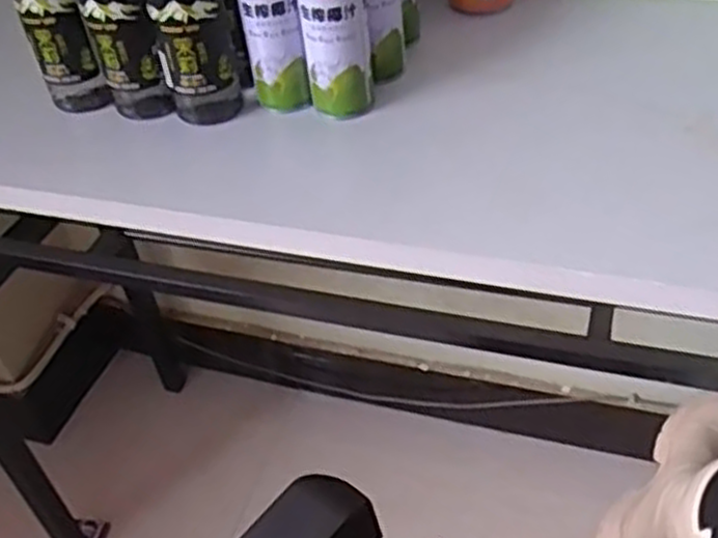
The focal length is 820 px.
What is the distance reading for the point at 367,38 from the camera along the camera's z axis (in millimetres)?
657

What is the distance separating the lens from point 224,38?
0.667 meters

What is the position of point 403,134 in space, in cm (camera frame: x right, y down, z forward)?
(3.8, -11.5, 69.2)

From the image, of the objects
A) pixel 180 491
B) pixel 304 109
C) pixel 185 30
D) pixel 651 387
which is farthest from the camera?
pixel 180 491

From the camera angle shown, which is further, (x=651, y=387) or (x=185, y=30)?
(x=651, y=387)

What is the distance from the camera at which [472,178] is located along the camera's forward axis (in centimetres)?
66.8

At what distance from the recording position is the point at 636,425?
121.7cm

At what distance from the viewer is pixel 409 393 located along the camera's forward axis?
1352 mm

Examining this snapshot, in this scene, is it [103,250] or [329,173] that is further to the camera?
[103,250]

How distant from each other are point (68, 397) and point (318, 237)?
40.47 inches

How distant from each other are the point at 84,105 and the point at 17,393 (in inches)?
31.51

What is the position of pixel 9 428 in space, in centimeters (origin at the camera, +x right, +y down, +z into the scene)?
(-58.7, 26.8, 139.0)

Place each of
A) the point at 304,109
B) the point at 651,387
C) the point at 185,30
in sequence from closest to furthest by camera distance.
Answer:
the point at 185,30 → the point at 304,109 → the point at 651,387

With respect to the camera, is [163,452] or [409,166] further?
[163,452]

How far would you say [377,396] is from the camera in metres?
1.375

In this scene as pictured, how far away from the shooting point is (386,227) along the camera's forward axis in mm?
689

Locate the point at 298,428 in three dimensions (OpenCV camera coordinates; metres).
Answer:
(-0.101, 0.265, 1.372)

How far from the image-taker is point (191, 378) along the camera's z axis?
150.7 cm

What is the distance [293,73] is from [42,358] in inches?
37.07

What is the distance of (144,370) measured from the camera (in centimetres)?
160.2

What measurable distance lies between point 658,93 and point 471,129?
0.156 m

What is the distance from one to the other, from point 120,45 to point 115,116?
8.7 cm

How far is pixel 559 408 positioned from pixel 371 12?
790mm
